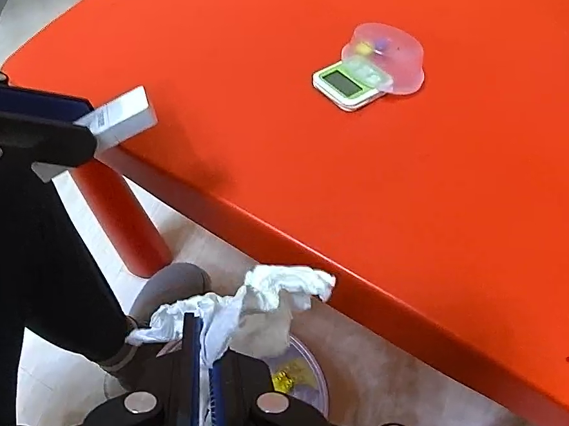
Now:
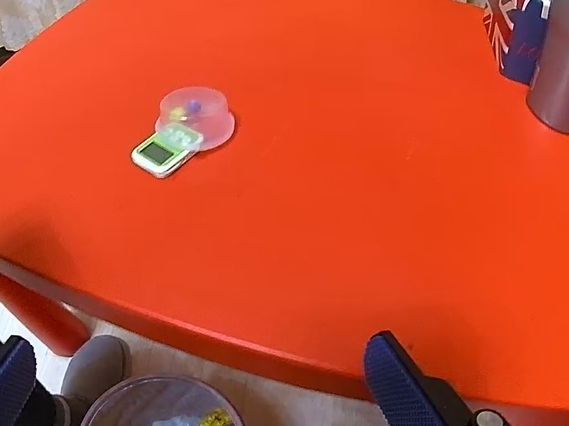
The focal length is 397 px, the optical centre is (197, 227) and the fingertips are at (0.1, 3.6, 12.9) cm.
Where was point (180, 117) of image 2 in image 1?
[371, 52]
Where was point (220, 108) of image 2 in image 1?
[414, 55]
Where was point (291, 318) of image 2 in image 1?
[468, 300]
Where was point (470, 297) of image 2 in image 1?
out of view
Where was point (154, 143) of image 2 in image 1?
[339, 72]
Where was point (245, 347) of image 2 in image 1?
[422, 319]
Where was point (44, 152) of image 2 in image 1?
[198, 53]
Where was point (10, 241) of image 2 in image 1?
[151, 142]
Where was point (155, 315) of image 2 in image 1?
[327, 259]
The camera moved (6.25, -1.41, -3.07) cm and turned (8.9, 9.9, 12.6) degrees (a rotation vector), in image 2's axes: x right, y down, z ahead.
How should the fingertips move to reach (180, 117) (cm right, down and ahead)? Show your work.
Match in image 1: (371, 52)
Lens distortion: too large to triangulate
Estimated depth ≈ 29.4 cm
Right of the camera ≈ -1.3 cm
Down from the camera ≈ -8.4 cm
From the fingertips = (right, down, depth) − fingertips = (-1.3, -8.4, 29.4) − (0.1, 3.6, 12.9) = (-1.4, -12.0, 16.5) cm
Between the fingers? no
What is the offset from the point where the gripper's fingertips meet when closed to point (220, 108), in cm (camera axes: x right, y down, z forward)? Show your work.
Match in image 1: (414, 55)
Lens distortion: too large to triangulate
Estimated depth ≈ 29.1 cm
Right of the camera ≈ 1.7 cm
Down from the camera ≈ -9.0 cm
From the fingertips = (right, down, depth) − fingertips = (1.7, -9.0, 29.1) − (0.1, 3.6, 12.9) = (1.6, -12.6, 16.2) cm
Between the fingers? no
